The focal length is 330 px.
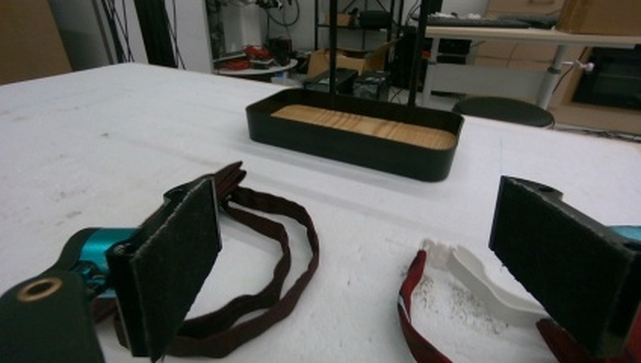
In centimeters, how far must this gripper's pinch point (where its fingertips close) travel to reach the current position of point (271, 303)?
7.6

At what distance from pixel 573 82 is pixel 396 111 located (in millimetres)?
2392

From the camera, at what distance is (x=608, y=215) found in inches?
9.08

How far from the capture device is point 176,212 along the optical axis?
74 mm

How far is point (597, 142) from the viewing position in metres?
0.340

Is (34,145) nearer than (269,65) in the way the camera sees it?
Yes

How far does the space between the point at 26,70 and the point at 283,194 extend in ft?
6.241

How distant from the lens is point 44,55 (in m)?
1.550

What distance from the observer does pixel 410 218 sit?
22.4 cm

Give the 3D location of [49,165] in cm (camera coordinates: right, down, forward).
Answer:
(-23.0, -1.3, 27.6)

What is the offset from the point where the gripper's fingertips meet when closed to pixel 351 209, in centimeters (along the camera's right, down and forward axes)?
(1.3, 1.3, 11.9)

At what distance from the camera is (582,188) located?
262 mm

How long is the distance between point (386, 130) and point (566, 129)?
7.885 feet

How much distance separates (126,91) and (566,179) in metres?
0.539

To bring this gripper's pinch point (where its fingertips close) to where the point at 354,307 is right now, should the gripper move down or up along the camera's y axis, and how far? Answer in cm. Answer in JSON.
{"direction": "down", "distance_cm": 5.6}

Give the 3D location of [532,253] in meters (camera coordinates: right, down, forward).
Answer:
(0.053, 0.018, 0.082)

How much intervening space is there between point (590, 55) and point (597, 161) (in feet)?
6.729

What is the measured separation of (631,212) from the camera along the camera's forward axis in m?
0.235

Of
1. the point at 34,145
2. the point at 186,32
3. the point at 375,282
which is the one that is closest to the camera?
the point at 375,282

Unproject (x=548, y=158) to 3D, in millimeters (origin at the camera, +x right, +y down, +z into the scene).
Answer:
(215, -22, 308)

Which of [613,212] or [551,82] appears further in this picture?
[551,82]

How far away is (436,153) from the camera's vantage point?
0.824 feet

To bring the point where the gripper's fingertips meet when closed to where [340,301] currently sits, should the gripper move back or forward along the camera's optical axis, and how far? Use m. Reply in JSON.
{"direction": "forward", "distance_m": 0.052}

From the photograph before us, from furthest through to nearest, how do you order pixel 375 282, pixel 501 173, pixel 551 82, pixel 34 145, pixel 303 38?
pixel 303 38 > pixel 551 82 > pixel 34 145 > pixel 501 173 > pixel 375 282

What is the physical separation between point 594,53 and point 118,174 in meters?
2.427

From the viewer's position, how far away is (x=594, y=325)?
65mm

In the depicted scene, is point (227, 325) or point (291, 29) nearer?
point (227, 325)
